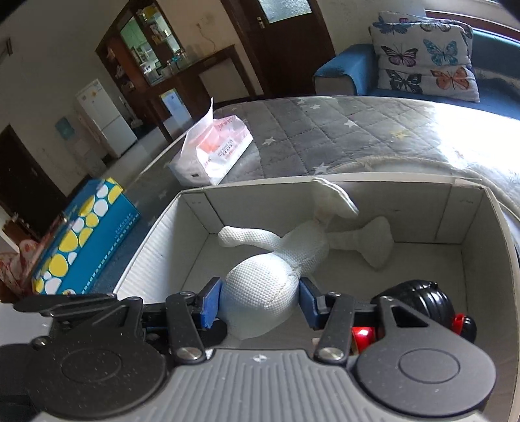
1. If you measured the soft tissue pack at (214, 153) with a tape, what would you get along its longest side?
1: 43.1 cm
2: 24.9 cm
3: 14.4 cm
4: 8.3 cm
3
2. What's the camera's distance to the white knitted soft toy at (292, 250)?
1: 14.8 cm
2: 22.5 cm
1
3. What is the true 3D distance from the open white cardboard box at (156, 253) to the blue dotted tissue box at (84, 237)?
1: 18.5 cm
2: 40.5 cm
3: 27.4 cm
4: 59.8 cm
1
4. How much distance separates the camera from the blue dotted tissue box at (84, 237)?
1: 17.4 cm
2: 49.9 cm
3: 29.5 cm
4: 10.3 cm
3
5. Give the depth of the soft tissue pack at (214, 153) relative to the camera.
1: 34.0 cm
2: 9.4 cm
3: 17.9 cm
4: 64.4 cm
1
